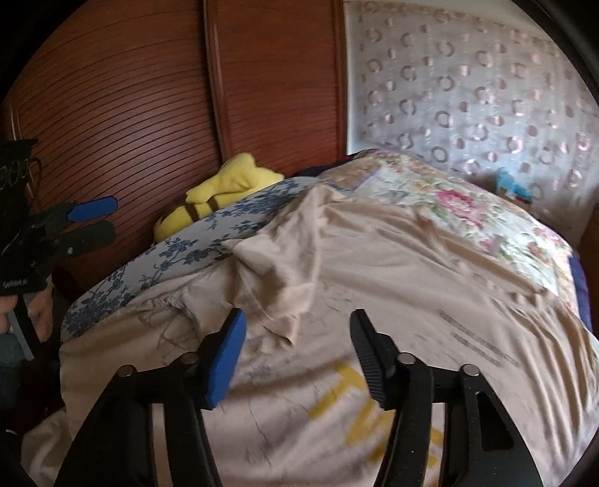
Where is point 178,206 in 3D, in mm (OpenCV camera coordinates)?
(-308, -123, 541)

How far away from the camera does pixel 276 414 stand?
14.7 centimetres

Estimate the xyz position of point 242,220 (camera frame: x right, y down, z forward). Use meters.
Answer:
(-0.084, -0.051, 0.345)

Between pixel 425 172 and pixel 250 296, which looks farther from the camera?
pixel 425 172

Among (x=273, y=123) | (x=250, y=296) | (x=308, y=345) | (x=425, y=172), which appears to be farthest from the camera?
(x=425, y=172)

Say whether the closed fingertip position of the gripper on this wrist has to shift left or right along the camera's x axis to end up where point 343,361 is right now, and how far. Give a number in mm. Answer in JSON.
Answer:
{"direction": "right", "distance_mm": 36}

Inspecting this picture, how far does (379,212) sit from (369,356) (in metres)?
0.275

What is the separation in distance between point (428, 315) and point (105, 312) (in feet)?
1.258

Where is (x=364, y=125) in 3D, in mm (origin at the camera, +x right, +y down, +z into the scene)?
(606, -1189, 1869)

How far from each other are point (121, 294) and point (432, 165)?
2094 millimetres

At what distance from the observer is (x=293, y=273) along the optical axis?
25.4 cm

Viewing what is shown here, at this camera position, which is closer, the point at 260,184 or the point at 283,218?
the point at 283,218

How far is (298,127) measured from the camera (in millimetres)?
927

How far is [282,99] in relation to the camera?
0.793m

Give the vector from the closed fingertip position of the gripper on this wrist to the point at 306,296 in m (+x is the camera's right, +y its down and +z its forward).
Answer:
(0.007, 0.005, 0.103)

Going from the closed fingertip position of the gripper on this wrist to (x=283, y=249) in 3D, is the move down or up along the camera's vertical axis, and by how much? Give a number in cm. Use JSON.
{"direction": "up", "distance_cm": 4.3}

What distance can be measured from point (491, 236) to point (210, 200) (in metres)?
0.996

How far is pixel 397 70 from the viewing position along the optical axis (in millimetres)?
1325

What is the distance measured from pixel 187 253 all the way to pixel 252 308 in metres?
0.140

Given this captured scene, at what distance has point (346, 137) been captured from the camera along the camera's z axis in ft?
3.905

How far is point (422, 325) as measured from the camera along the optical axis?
0.194 m

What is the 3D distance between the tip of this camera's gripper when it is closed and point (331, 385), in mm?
79

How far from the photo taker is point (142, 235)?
649 millimetres

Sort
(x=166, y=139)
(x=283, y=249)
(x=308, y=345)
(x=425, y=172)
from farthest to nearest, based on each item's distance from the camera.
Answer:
(x=425, y=172), (x=166, y=139), (x=283, y=249), (x=308, y=345)

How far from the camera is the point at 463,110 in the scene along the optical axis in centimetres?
117.4

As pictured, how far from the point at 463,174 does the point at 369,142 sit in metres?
0.911
